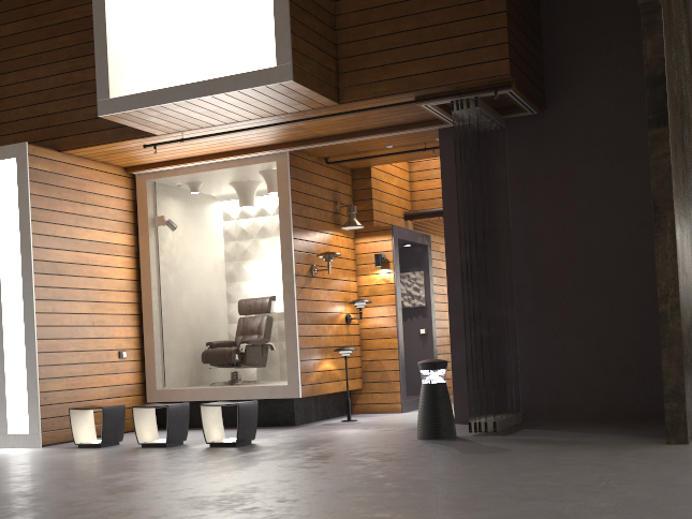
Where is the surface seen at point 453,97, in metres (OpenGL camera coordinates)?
(0.94, 1.42, -8.47)

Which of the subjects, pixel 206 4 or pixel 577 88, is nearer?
pixel 577 88

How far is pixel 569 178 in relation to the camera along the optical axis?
9321 mm

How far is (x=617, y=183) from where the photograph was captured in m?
9.13

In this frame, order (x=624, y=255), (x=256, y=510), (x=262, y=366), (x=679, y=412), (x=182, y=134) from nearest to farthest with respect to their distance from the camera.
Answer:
1. (x=256, y=510)
2. (x=679, y=412)
3. (x=624, y=255)
4. (x=182, y=134)
5. (x=262, y=366)

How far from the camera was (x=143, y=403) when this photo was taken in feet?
36.1

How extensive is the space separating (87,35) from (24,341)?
3235 mm

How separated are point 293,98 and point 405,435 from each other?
3.20 metres

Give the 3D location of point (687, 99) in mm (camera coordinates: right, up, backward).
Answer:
(3167, 1482, -8959)

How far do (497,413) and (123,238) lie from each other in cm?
498

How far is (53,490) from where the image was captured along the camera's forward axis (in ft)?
20.1

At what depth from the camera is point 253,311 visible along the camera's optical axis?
470 inches

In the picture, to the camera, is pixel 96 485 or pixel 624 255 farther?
pixel 624 255

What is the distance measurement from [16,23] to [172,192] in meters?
2.55

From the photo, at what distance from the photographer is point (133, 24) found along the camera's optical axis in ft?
30.2

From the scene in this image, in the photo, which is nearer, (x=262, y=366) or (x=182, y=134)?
(x=182, y=134)

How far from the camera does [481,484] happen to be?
5439 mm

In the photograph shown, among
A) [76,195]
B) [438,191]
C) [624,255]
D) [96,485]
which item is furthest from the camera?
[438,191]

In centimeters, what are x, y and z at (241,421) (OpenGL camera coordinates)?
(-94, -146, -845)

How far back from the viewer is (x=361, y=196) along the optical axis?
11957mm

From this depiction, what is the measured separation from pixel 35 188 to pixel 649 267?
6.11 metres

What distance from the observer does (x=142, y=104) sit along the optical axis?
8586 mm

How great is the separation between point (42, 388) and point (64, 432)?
1.85ft
